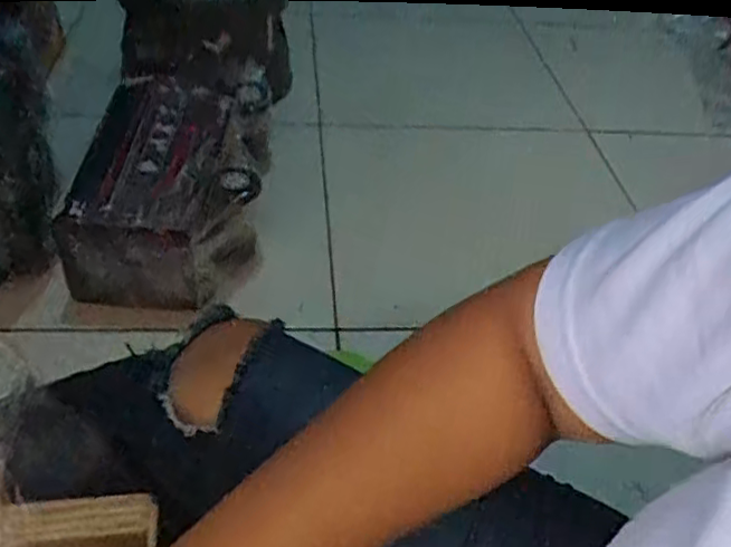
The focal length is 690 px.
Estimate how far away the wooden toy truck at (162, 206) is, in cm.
76.4
